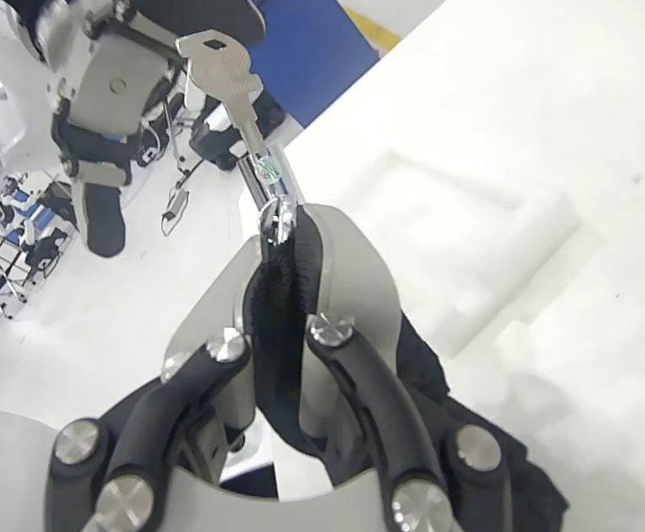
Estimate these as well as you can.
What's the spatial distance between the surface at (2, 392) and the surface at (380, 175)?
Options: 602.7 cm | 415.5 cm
415.5 cm

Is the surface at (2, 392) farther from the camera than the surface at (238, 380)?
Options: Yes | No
Yes

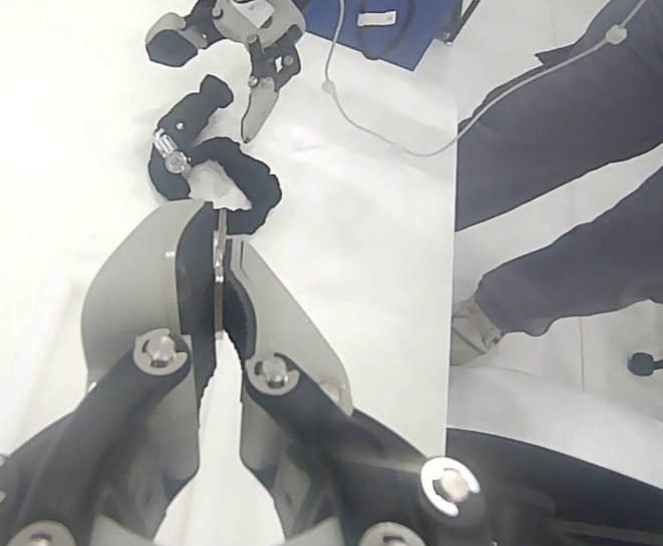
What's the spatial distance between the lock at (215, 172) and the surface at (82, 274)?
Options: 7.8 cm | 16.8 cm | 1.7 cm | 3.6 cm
16.8 cm

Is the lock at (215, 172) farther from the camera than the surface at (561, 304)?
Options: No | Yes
No

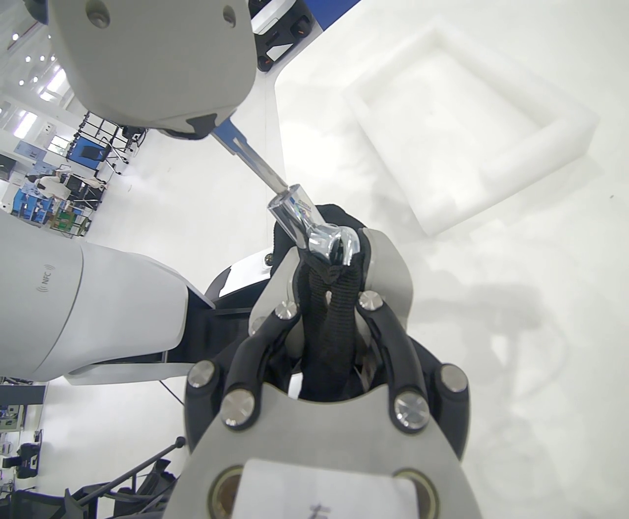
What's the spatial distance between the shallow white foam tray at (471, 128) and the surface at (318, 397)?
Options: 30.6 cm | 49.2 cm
30.6 cm

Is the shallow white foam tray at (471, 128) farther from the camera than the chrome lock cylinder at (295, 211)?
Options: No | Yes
Yes

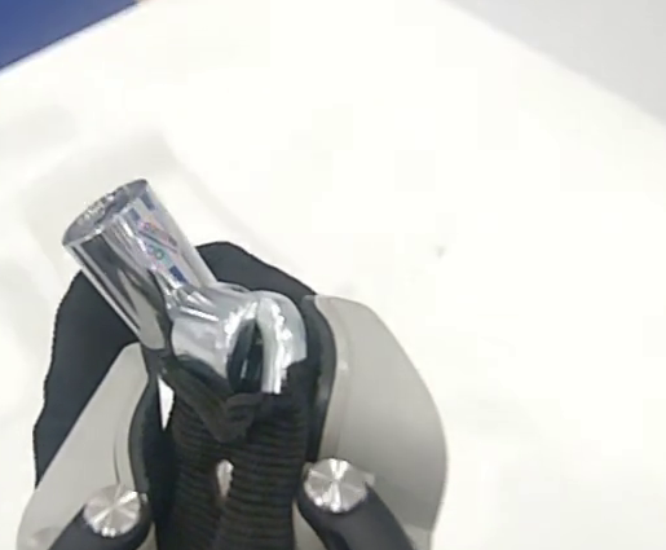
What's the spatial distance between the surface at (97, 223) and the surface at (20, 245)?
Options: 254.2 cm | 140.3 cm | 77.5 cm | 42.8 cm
42.8 cm

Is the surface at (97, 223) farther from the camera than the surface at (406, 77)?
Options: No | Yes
No

